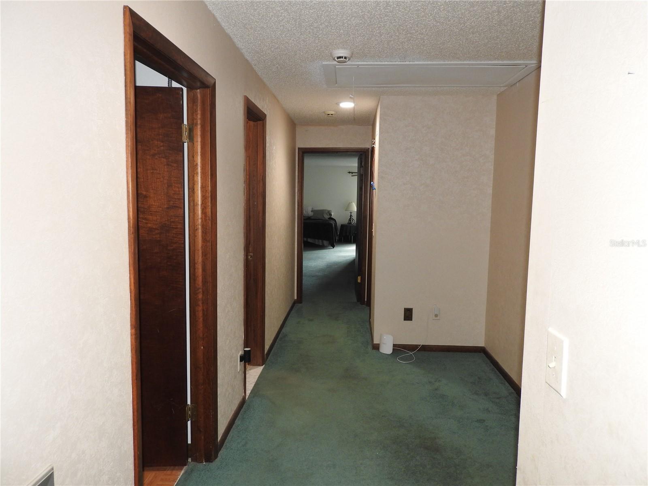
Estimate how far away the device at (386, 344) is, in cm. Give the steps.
Edges: (386, 334), (386, 354)
Physical size ≈ 19.2 cm
Size in the image = 354 − 334 = 20 px
Focal length ≈ 450 px
Distance = focal length × physical size ÷ size in the image = 450 × 19.2 ÷ 20 = 432.0 cm
